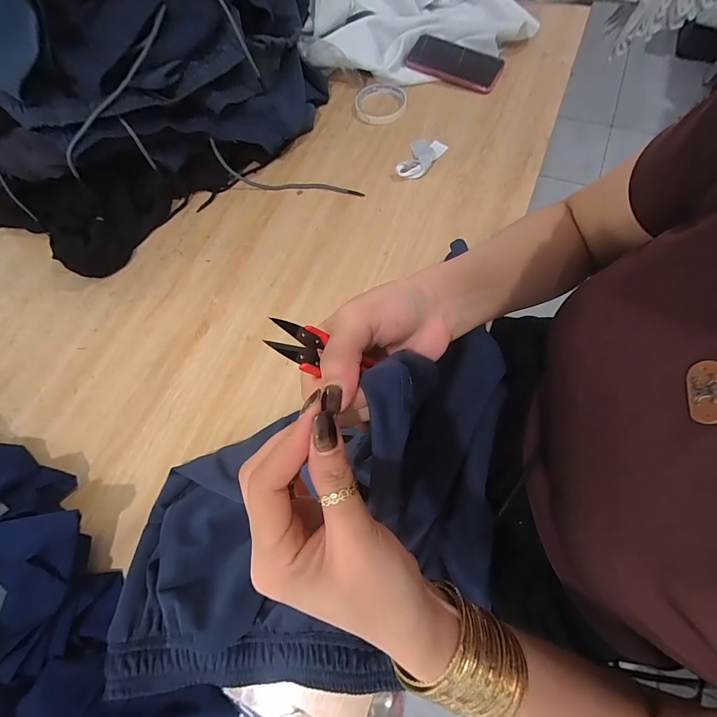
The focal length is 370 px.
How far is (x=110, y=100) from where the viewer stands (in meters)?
0.45

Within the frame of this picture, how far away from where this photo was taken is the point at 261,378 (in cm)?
46.5

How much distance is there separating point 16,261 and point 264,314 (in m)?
0.41

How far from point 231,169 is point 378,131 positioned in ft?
0.83

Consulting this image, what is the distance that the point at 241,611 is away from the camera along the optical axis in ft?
1.11

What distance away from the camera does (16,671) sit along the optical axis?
327 mm

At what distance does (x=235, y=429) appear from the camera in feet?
1.45

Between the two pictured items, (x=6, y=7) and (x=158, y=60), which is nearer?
(x=6, y=7)

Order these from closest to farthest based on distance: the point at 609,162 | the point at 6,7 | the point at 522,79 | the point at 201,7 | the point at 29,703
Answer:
the point at 29,703
the point at 6,7
the point at 201,7
the point at 522,79
the point at 609,162

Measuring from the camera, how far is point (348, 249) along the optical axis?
53.7 centimetres

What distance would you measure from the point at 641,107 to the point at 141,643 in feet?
8.01

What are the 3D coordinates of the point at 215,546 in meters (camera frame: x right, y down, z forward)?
(-0.142, 0.188, 0.369)

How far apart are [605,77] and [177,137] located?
1.83 m

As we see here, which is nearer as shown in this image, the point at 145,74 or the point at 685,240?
the point at 685,240

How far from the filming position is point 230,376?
46.9 centimetres

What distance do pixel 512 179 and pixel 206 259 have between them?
477 millimetres

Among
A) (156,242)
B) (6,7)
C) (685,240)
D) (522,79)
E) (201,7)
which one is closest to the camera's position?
(685,240)

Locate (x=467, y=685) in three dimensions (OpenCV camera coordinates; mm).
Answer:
(56, 170, 192)

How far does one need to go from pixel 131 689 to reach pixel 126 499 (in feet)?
0.57

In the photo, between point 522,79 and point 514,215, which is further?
point 522,79

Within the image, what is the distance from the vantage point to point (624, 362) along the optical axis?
0.676 ft

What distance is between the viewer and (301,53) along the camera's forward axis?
2.006 feet

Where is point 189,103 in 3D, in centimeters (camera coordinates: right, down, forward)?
(-22.5, -34.0, 49.4)
